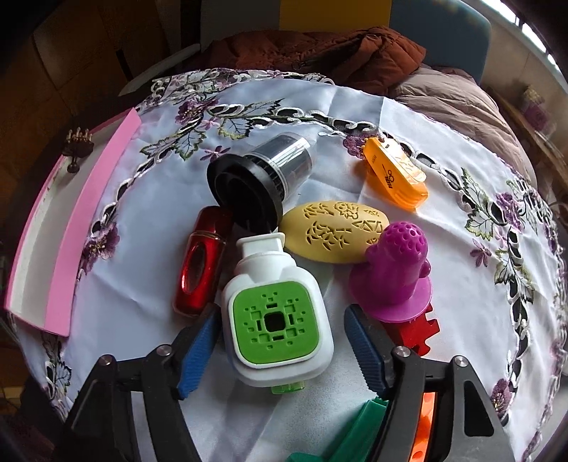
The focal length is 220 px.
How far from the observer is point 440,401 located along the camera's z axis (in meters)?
0.05

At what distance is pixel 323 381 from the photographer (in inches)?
4.38

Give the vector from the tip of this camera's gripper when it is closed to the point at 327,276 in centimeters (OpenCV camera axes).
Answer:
(2.8, -1.8, 0.9)

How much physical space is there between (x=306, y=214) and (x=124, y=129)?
0.27 meters

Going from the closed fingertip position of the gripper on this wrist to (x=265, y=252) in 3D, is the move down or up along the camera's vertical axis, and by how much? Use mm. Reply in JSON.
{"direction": "up", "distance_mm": 35}

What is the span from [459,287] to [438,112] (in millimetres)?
362

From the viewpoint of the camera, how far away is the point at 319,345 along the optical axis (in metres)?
0.08

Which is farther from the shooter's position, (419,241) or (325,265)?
(325,265)

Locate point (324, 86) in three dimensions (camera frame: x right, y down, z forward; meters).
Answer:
(0.060, -0.230, 0.244)

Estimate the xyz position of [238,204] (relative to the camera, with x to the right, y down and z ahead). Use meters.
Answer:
(-0.028, -0.028, 0.135)

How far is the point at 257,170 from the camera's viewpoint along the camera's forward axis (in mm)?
116

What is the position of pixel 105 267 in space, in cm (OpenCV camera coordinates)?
(-15.1, 1.6, 14.1)

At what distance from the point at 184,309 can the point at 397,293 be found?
4.86 inches

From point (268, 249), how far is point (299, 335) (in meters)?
0.05

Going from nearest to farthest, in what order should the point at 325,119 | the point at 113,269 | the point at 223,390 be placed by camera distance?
the point at 223,390
the point at 113,269
the point at 325,119

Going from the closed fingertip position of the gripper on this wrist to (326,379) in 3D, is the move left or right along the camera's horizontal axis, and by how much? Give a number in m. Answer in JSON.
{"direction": "right", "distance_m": 0.025}

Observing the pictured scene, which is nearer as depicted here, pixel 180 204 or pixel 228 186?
pixel 228 186

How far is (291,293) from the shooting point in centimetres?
9.5

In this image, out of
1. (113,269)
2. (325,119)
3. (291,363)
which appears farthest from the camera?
(325,119)

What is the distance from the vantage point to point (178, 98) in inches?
9.96

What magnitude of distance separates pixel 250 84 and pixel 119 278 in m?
0.30

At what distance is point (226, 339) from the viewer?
0.09 metres

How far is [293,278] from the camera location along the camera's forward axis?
0.10 meters

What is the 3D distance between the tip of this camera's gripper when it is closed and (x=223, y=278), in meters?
0.04

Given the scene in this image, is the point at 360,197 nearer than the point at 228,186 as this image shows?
No

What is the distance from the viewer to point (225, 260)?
142mm

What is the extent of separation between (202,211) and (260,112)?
154 mm
